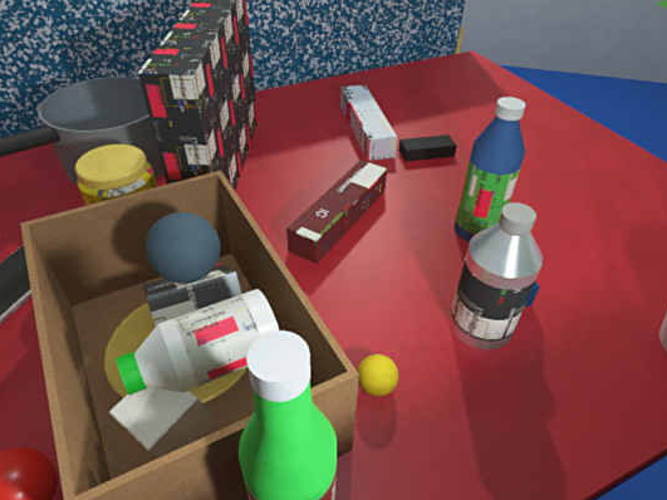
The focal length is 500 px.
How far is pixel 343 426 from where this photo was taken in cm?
40.2

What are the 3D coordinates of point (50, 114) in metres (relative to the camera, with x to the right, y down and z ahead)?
(-0.410, -0.196, 0.737)

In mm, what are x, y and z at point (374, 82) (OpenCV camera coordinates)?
(83, -336, 1013)

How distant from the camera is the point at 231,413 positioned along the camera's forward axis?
0.463 meters

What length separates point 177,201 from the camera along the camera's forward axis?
0.545 m

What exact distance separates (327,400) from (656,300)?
1.465 ft

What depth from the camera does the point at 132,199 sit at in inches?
20.38

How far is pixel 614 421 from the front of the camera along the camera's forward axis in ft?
1.526

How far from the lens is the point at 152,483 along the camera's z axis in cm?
31.6

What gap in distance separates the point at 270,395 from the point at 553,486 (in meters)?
0.315

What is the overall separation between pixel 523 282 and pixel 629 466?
18.7 centimetres

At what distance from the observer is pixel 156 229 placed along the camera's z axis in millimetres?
445

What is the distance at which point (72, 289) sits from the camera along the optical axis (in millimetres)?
547

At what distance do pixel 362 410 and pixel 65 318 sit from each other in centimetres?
30.6

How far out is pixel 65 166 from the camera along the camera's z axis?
0.722 meters

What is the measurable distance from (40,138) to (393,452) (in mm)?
583

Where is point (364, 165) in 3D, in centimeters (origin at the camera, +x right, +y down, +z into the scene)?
(4.5, -12.1, 71.5)
